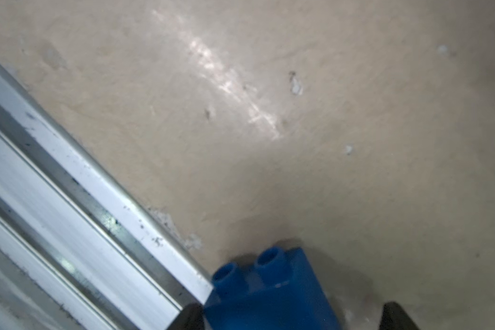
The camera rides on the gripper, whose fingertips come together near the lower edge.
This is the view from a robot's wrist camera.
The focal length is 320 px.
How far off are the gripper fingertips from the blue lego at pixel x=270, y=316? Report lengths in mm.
7

